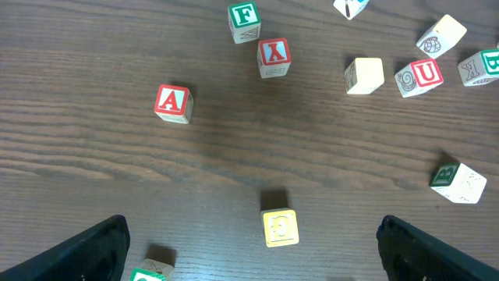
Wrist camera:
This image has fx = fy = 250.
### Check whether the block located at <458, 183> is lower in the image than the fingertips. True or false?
false

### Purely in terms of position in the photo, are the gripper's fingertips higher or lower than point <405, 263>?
higher

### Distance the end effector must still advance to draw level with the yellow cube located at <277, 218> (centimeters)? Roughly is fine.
11

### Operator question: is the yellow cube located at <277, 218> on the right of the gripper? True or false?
true

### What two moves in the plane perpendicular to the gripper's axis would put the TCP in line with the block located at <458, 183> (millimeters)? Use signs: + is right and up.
[206, -75]

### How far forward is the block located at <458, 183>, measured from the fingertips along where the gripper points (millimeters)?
135

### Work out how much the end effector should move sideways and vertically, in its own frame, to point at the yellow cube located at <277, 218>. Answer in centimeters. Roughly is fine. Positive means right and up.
[3, -9]

